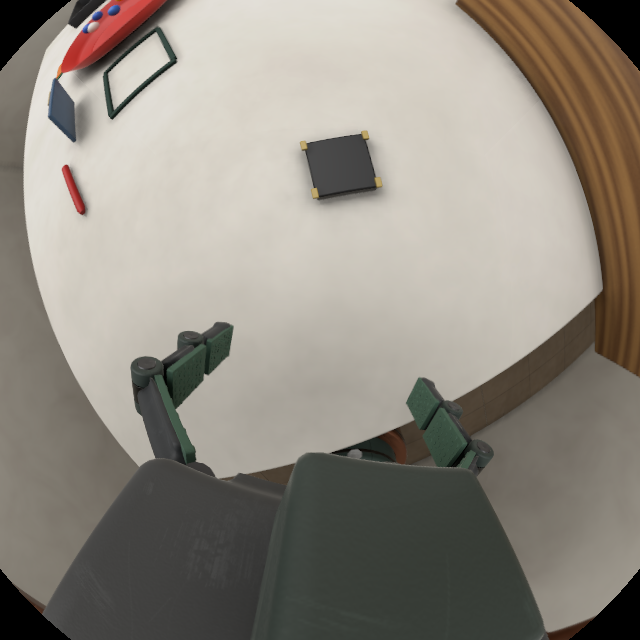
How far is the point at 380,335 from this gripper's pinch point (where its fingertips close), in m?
0.10

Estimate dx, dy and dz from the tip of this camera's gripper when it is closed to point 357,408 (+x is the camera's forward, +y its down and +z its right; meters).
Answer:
(0.108, 0.072, 0.042)

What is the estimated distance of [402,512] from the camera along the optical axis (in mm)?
22

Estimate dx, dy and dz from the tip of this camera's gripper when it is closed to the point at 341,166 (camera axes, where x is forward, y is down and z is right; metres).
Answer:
(0.028, -0.177, 0.017)

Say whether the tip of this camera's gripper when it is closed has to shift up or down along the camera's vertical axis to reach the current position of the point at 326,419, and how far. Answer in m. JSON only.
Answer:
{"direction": "down", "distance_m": 0.089}

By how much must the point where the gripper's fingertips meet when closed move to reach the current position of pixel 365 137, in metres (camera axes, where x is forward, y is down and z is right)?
(0.014, -0.206, 0.040)

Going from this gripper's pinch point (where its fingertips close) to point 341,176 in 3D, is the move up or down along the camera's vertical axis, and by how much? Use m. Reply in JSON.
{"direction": "up", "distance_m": 0.167}

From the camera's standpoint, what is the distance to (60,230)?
0.23 m

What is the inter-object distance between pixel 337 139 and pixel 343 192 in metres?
0.06

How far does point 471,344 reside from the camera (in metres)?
0.25

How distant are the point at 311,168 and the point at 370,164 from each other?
0.06 m

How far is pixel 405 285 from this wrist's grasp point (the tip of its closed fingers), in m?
0.13

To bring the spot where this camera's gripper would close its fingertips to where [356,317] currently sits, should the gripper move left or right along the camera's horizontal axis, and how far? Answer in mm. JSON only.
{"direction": "right", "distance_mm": 34}

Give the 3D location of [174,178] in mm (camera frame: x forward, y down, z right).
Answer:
(216, -165, -170)

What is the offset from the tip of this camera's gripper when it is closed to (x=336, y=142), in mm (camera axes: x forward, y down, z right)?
(21, -203, 12)

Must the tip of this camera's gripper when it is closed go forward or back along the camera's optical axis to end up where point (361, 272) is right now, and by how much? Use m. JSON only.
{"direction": "forward", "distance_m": 0.067}

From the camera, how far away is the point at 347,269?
0.24 meters

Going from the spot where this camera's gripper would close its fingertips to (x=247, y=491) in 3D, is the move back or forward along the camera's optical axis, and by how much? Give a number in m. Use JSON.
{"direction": "back", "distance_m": 0.129}

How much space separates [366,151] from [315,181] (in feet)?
0.19

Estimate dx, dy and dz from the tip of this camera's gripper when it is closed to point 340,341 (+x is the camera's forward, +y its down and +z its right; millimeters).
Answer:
(87, -11, 18)
